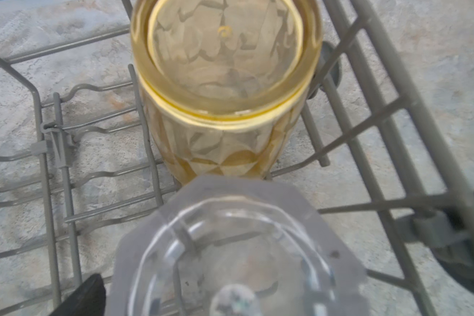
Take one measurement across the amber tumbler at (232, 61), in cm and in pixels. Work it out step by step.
True size ≈ 5.6 cm
Endpoints: (136, 69), (319, 55)
Apparent size = √((319 - 136)² + (69 - 55)²) = 184 px
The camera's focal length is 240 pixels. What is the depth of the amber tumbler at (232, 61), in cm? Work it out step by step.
Distance = focal length · true size / apparent size = 240 · 5.6 / 184 = 7.3 cm
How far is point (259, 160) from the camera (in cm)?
10.0
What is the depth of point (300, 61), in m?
0.073
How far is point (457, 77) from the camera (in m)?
0.180
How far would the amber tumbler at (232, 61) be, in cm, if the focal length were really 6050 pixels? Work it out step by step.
Distance = focal length · true size / apparent size = 6050 · 5.6 / 184 = 184.1 cm
